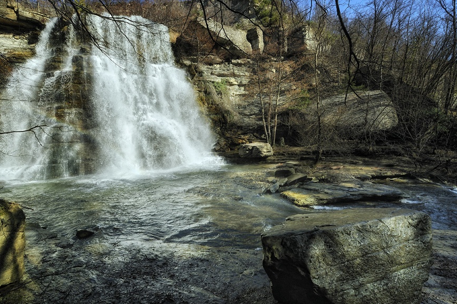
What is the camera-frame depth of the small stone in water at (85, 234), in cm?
373.7
